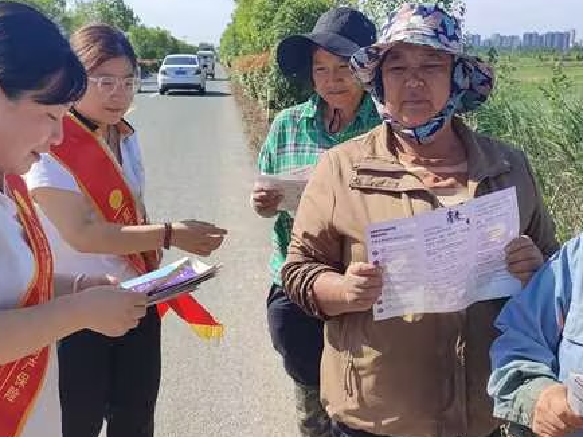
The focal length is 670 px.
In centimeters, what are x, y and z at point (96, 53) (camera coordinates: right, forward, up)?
(-66, 226, 55)

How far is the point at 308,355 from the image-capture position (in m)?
2.74

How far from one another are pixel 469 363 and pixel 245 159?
9760mm

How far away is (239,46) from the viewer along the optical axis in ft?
106

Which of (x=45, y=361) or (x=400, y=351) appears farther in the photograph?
(x=400, y=351)

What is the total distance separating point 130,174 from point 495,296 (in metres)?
1.42

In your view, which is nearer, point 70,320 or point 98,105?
point 70,320

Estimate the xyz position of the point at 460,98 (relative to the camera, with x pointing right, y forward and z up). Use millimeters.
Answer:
(490, 2005, 344)

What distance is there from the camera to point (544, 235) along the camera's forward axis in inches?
78.8

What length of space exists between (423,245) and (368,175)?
31 cm

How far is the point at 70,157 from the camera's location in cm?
222

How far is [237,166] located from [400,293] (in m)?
9.20

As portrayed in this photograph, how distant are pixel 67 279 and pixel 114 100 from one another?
72cm

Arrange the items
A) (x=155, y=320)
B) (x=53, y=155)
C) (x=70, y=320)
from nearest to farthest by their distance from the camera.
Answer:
(x=70, y=320), (x=53, y=155), (x=155, y=320)

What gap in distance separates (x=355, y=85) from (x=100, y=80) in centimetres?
100

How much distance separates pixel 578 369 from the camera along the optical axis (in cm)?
149

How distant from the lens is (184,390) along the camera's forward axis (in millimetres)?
3950

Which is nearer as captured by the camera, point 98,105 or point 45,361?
point 45,361

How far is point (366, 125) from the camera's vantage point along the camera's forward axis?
275 centimetres

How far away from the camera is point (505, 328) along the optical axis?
165cm

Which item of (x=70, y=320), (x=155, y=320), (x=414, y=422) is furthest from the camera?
(x=155, y=320)

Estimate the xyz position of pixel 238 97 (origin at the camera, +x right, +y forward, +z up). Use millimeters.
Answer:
(-1877, 23765, 4198)

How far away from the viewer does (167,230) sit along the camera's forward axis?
2.35m
